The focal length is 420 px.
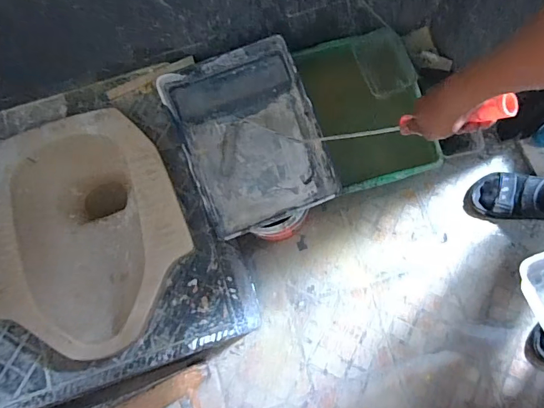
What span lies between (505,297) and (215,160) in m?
0.75

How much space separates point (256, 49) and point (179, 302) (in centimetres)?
53.9

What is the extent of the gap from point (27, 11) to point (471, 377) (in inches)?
45.14

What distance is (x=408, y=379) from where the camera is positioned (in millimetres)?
952

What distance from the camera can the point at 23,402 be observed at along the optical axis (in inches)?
33.77

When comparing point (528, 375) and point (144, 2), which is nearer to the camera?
point (144, 2)

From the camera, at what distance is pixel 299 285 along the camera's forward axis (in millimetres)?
1045

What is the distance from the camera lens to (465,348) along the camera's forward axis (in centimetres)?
94.7

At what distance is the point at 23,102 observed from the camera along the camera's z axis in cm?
97.3

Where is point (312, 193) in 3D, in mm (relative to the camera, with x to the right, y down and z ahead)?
(89, -23, 891)

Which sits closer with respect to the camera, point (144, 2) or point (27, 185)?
point (144, 2)

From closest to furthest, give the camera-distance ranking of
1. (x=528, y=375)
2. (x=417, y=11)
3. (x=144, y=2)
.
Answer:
(x=144, y=2)
(x=528, y=375)
(x=417, y=11)

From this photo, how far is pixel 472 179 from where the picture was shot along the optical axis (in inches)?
40.90

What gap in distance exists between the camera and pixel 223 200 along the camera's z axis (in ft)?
2.96

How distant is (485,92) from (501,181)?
2.190 ft

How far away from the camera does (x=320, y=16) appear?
0.97 m

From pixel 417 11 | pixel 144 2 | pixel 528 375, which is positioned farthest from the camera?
pixel 417 11

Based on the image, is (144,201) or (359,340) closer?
(144,201)

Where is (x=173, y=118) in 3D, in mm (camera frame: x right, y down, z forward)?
(-198, -177, 899)

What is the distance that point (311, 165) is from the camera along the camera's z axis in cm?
89.9

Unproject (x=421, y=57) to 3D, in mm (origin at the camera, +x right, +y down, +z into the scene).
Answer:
(406, -398, 1093)

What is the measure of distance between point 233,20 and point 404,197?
1.911 ft

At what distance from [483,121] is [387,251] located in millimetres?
564
